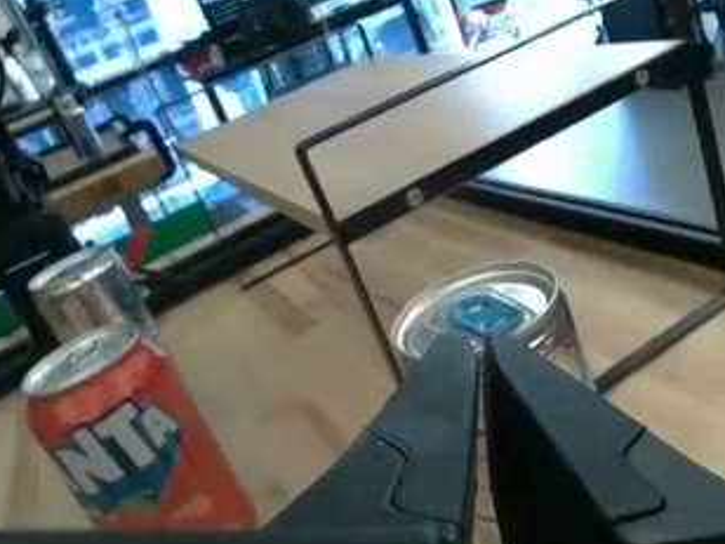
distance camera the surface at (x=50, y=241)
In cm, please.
roughly 70.3 centimeters
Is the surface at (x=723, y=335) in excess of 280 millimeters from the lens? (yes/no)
yes
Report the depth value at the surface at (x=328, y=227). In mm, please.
roughly 319 millimeters
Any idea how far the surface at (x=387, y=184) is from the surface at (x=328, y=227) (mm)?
roughly 36 millimeters
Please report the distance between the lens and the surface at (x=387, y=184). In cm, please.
roughly 33.7 centimeters
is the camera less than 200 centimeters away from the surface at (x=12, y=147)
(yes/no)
yes
